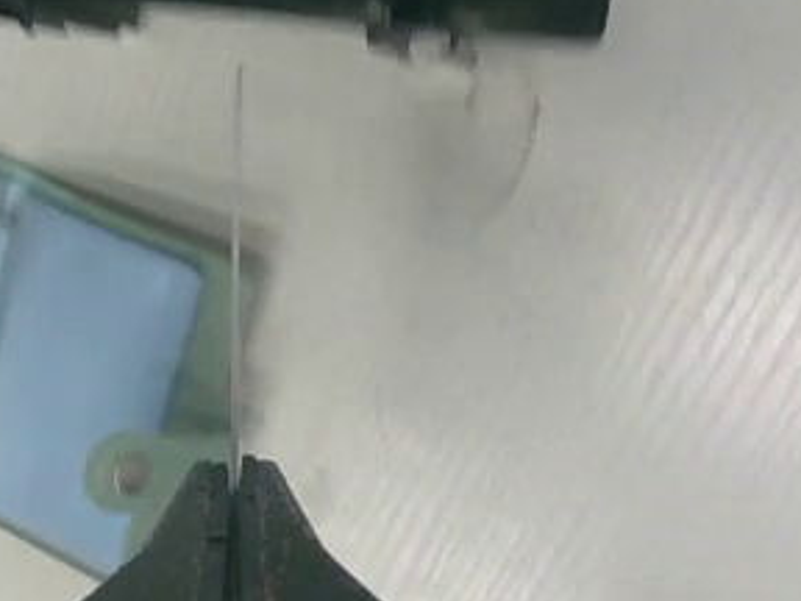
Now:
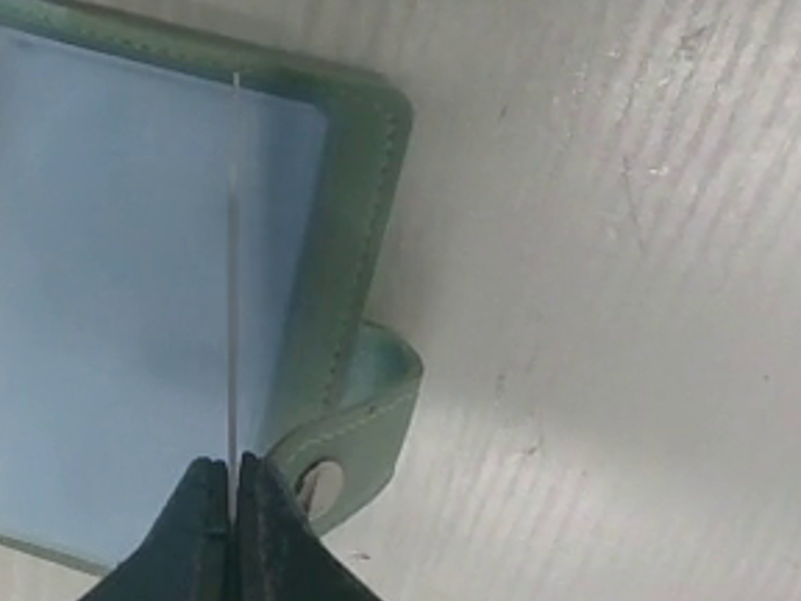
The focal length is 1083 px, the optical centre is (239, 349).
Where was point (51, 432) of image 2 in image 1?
[35, 449]
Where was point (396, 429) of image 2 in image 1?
hidden
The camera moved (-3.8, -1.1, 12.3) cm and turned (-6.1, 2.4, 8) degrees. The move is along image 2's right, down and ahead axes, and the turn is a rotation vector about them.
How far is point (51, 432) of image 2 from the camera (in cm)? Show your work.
Match in image 1: (35, 449)
Lens distortion: small
With the camera's turn undone = (35, 449) rotated by (6.1, -2.4, -8) degrees = (-3, 365)
Parallax in y = 365 - 432 = -67 px
Pixels from centre = 365 - 349 = 16 px
Depth = (focal length * move down - pixels from centre * move ahead) / parallax = (1083 * (-1.1) - 16 * 12.3) / (-67) = (-1191.3 - 196.8) / (-67) = -1388.1 / (-67) = 20.7 cm
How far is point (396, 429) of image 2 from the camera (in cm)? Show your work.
Match in image 1: hidden, so can't triangulate
Estimated depth ≈ 18.8 cm
